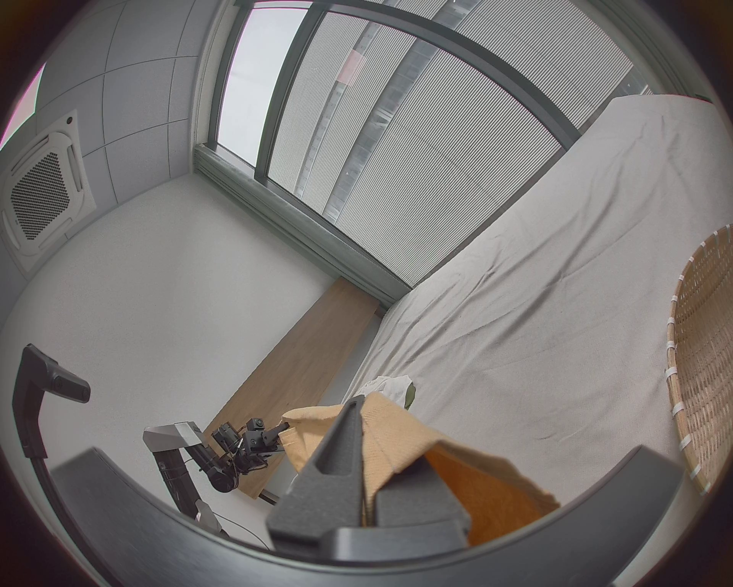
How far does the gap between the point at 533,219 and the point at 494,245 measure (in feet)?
0.636

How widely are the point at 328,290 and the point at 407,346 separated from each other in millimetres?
821

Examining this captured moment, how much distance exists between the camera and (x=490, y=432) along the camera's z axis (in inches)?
10.54

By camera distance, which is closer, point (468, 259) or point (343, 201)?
point (468, 259)

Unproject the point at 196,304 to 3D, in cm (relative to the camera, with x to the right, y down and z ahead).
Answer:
(-106.7, 6.3, 100.7)

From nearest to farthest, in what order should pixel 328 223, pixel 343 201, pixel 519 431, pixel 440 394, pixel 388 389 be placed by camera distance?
pixel 519 431 < pixel 440 394 < pixel 388 389 < pixel 343 201 < pixel 328 223

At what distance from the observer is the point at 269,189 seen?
137.6 cm

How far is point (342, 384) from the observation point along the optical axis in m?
1.138

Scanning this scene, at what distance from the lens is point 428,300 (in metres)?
0.975

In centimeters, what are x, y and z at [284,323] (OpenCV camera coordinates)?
(-53.6, 19.0, 123.2)

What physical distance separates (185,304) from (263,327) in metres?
0.540

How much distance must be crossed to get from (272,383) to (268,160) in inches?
66.72

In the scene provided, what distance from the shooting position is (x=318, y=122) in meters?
1.044

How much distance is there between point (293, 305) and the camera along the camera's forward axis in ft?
4.404

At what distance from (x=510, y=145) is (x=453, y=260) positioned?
70.2 cm

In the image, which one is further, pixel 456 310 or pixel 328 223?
pixel 328 223

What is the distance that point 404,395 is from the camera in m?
0.564

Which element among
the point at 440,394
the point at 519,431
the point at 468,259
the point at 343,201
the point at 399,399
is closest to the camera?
the point at 519,431

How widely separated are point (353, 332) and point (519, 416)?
1.160m

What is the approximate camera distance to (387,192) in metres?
1.169

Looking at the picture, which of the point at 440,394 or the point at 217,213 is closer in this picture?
the point at 440,394

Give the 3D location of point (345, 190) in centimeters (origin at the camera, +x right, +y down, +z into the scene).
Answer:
(-14.7, -72.8, 128.8)

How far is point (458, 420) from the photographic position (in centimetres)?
34.9
